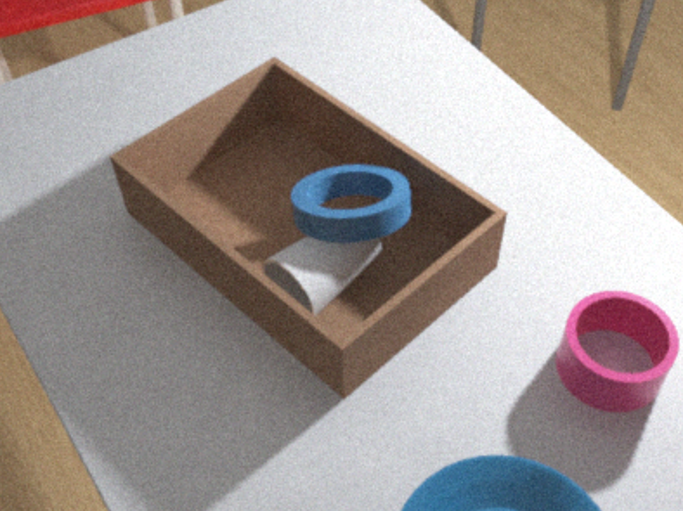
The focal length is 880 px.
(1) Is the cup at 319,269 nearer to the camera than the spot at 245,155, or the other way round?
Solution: I'd say the cup at 319,269.
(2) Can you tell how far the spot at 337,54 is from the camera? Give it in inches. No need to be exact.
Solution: Roughly 40 inches.
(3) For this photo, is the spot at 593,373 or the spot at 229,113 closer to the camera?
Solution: The spot at 593,373, by the look of it.
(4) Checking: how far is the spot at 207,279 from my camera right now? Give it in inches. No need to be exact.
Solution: The spot at 207,279 sits about 32 inches away.
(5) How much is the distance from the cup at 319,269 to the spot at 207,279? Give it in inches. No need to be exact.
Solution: 5 inches or so.
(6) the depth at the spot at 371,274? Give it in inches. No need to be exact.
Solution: The camera is 32 inches from the spot at 371,274.
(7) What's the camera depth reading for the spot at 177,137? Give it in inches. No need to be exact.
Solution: About 34 inches from the camera.
